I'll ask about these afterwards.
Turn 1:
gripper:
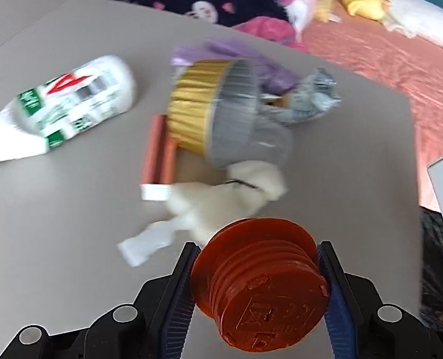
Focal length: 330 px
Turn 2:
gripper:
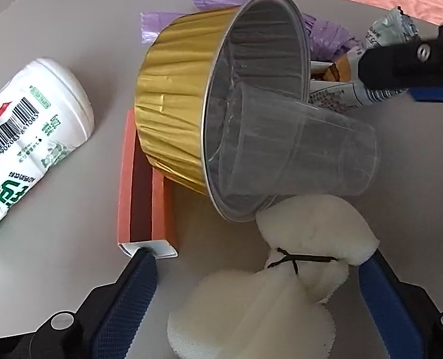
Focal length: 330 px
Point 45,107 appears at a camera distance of 12.6 centimetres.
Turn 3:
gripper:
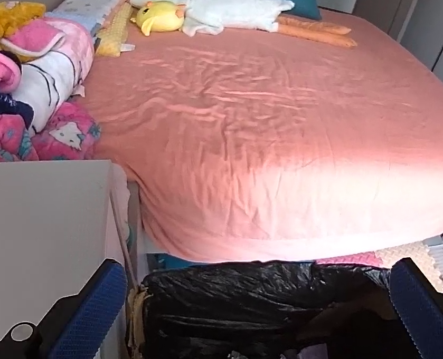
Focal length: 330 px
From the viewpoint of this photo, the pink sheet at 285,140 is 85.7 centimetres away.
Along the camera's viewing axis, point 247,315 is 39.3 centimetres out.
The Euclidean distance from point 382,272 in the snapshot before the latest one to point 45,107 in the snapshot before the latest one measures 14.6 centimetres.
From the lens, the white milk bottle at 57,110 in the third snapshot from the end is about 21.5 centimetres away.
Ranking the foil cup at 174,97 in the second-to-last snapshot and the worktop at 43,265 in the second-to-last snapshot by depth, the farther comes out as the worktop.
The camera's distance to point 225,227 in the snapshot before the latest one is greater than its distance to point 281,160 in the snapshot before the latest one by 3.1 centimetres.
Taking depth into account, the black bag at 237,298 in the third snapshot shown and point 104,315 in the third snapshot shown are 28.8 centimetres apart.
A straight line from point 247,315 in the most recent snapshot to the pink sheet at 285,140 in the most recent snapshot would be 56.1 centimetres long.
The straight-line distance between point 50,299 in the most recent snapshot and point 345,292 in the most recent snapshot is 33.5 centimetres.
